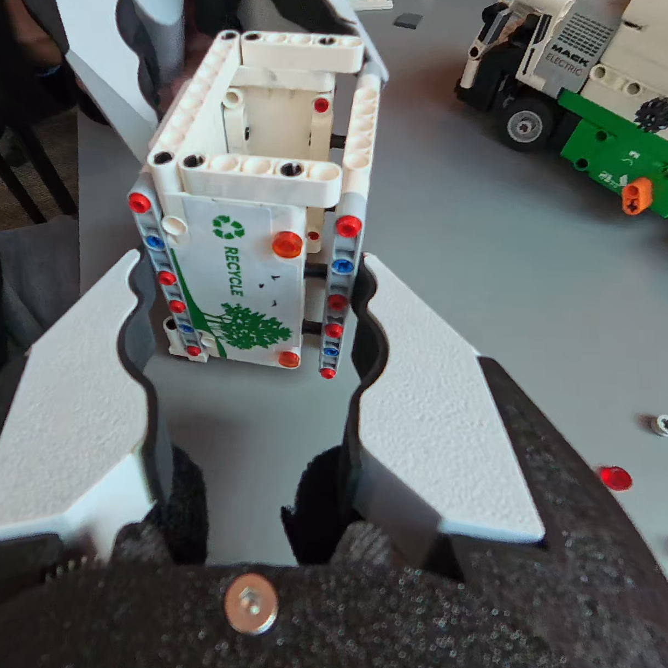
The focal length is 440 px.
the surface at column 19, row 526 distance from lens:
6 centimetres
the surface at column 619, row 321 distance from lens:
22 centimetres
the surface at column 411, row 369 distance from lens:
9 centimetres
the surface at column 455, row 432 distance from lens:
8 centimetres
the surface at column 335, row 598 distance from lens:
5 centimetres
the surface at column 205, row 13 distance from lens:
19 centimetres
